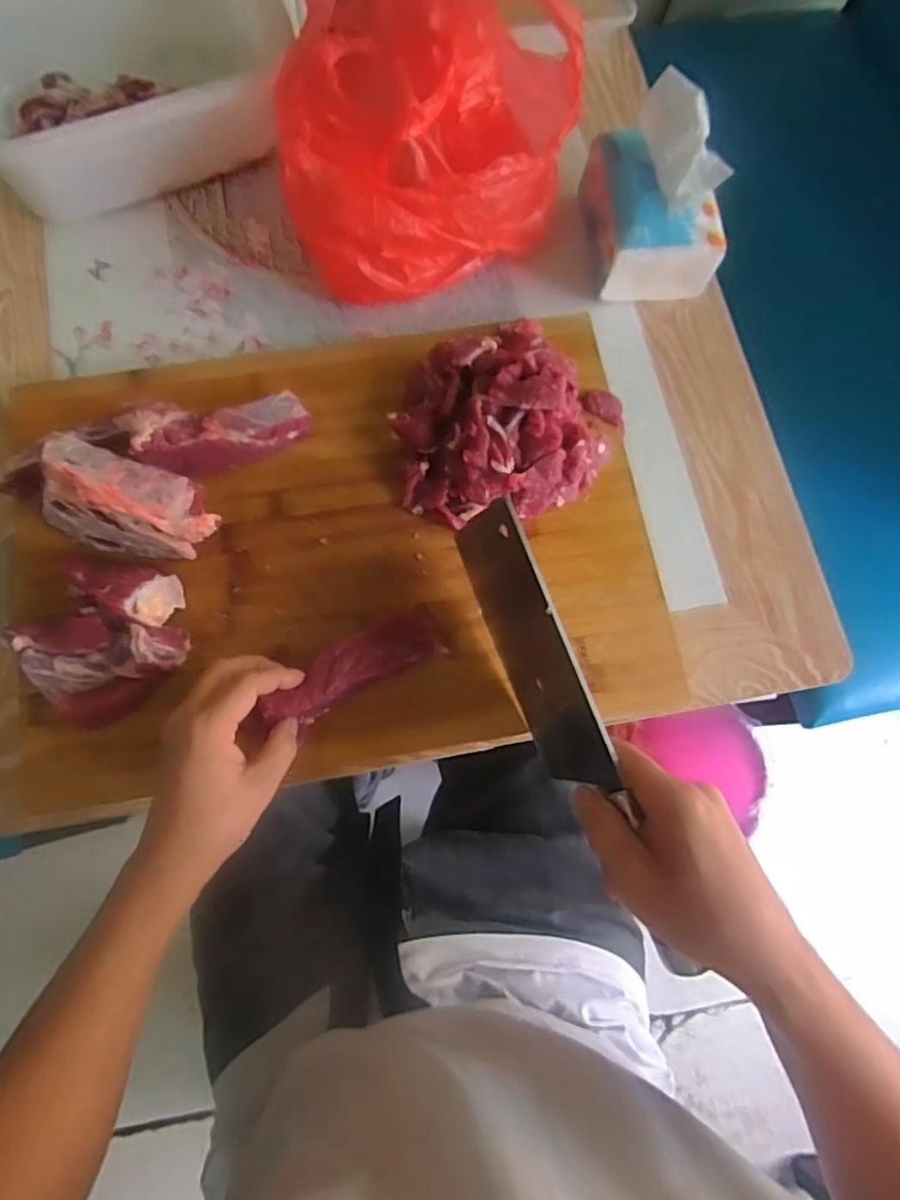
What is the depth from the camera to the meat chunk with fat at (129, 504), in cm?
45.3
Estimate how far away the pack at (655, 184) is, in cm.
53.7
